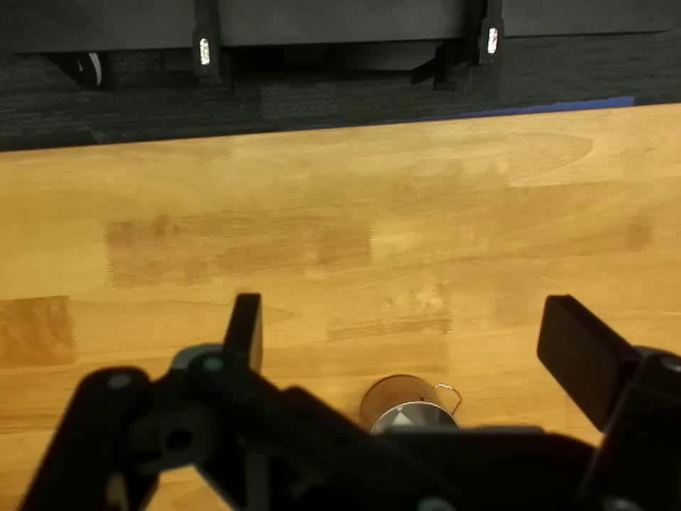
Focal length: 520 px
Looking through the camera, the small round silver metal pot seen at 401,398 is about 21.2 inches away.
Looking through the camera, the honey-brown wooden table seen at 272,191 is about 20.4 inches away.
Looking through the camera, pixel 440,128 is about 20.4 inches away.
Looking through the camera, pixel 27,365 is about 21.2 inches away.
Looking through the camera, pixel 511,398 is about 23.4 inches away.
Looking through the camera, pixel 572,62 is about 52.5 inches away.
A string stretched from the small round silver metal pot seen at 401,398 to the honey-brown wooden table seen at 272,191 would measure 9.8 inches.
